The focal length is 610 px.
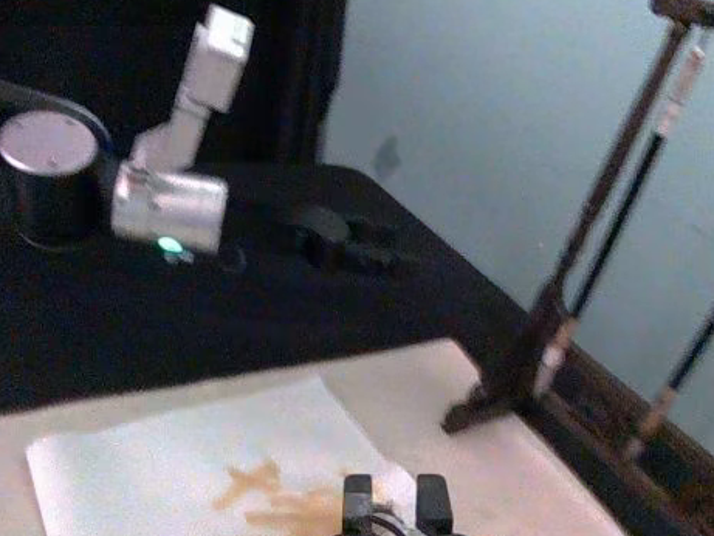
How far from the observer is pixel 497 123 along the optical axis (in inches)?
28.65

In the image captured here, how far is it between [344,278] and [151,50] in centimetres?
51.0

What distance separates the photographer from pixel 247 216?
0.451 meters

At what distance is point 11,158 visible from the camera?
1.268 ft

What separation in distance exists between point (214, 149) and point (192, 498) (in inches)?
29.97

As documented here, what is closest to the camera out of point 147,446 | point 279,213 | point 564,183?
point 147,446

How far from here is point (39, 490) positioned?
374mm

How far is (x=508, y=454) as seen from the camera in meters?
0.488

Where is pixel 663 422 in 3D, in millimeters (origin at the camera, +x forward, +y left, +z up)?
(389, -201, -101)

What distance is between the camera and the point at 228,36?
33.9 centimetres

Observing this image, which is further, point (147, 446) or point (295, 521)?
point (147, 446)

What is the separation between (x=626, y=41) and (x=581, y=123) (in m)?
0.085

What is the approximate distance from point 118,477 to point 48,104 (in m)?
0.260

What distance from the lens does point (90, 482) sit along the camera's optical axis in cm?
38.8

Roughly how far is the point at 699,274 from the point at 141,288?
51.2cm

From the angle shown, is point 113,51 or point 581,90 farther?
point 113,51

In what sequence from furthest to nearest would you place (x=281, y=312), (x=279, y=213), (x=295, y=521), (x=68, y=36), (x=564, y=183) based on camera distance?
(x=68, y=36)
(x=564, y=183)
(x=281, y=312)
(x=279, y=213)
(x=295, y=521)

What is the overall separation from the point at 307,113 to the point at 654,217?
0.661 meters

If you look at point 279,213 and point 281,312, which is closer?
point 279,213

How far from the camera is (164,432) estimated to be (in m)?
0.439

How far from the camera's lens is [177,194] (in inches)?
16.98

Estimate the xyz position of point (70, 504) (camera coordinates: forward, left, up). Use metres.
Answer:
(0.371, 0.178, -0.147)

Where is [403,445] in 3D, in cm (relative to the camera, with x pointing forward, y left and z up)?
(47.6, -3.7, -14.1)
